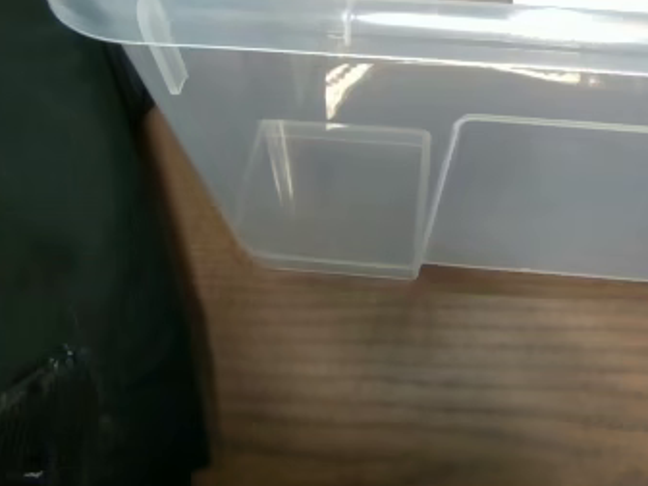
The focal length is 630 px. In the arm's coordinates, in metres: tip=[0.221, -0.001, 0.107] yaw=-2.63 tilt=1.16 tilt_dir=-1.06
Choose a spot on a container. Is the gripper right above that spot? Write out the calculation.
Container: at (571, 39)
Going straight down, the gripper lands: below the picture
Gap right in the picture: about 0.037 m
Gap up in the picture: about 0.055 m
Picture right, in the arm's axes = (cos(yaw), sin(yaw)) = (cos(-2.63), sin(-2.63)) = (-0.872, -0.490)
Picture up, in the arm's axes = (-sin(yaw), cos(yaw)) = (0.490, -0.872)
Move = gap right * picture right + gap up * picture up = 0.037 * (-0.872, -0.490) + 0.055 * (0.490, -0.872) = (-0.005, -0.066) m
Target = tip + move = (0.221, -0.001) + (-0.005, -0.066) = (0.216, -0.067) m
Length of the move = sqrt((-0.005)^2 + (-0.066)^2) = 0.066 m
Lined up (within 0.02 m)? 0.066 >= 0.02, so no
